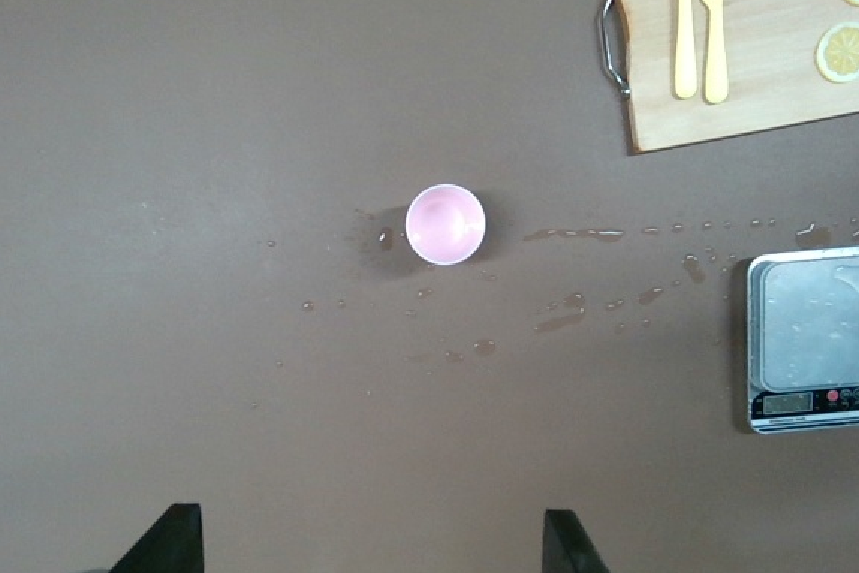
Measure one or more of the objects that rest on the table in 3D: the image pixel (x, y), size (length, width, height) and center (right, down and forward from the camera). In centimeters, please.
1. pink cup: [446, 223]; [7.9, 7.6, 5.5]; [1.6, -6.5, 61.8] cm

